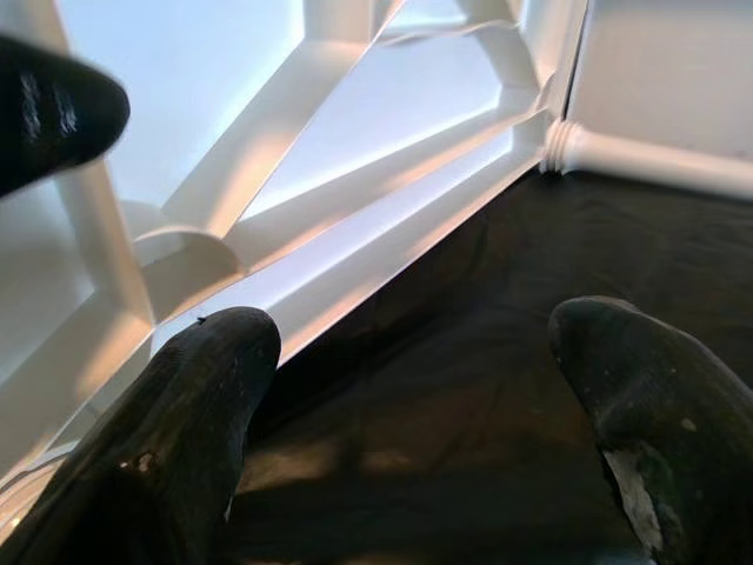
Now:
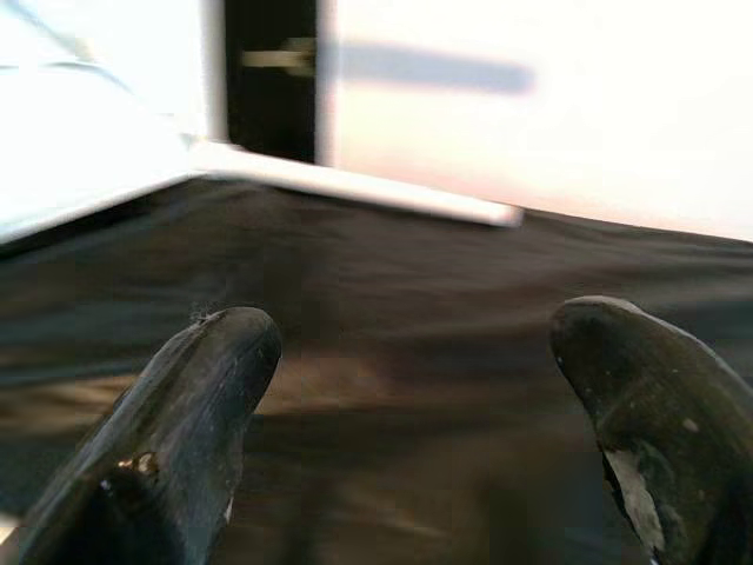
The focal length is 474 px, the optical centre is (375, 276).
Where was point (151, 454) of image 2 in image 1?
on the gripper
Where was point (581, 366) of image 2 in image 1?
on the gripper
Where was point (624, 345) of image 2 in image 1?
on the gripper
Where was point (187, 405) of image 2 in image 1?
on the gripper
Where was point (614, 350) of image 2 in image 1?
on the gripper
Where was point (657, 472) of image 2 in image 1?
on the gripper
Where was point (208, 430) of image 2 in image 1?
on the gripper
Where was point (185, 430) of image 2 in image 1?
on the gripper
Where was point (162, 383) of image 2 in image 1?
on the gripper
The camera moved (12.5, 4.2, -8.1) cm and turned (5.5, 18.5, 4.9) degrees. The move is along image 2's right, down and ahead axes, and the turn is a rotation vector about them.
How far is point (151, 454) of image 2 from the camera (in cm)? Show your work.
Same point in image 1: it moves with the camera, so can't triangulate
Depth by eye ≈ 5.8 cm
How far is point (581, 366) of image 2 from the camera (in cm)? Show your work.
Same point in image 1: it moves with the camera, so can't triangulate
Depth by eye ≈ 8.8 cm
